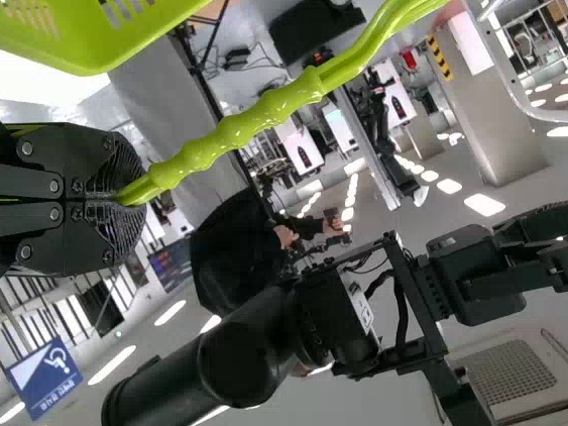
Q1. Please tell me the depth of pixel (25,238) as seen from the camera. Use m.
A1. Approximately 0.155 m.

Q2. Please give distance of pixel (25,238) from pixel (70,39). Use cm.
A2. Approximately 24.3 cm.

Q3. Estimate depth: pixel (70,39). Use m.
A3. Approximately 0.324 m.

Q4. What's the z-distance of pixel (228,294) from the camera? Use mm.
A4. Approximately 1734 mm.

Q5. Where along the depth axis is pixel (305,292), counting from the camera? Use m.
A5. Approximately 0.341 m.

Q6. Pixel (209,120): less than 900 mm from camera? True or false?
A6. False.

